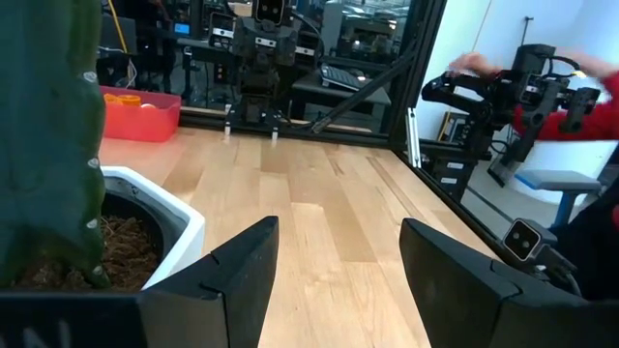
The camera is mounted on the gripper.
**Say which is nearer to the lens: the surface at (220, 186) or the surface at (169, 98).**
The surface at (220, 186).

**Estimate the depth separation of the surface at (516, 20) relative to the surface at (225, 271).**
277.1 centimeters.

**Please compare the surface at (450, 212) and the surface at (254, 130) and say which is nearer to the camera.**
The surface at (450, 212).

**Depth to the surface at (115, 32), please.**
208.8 centimeters.

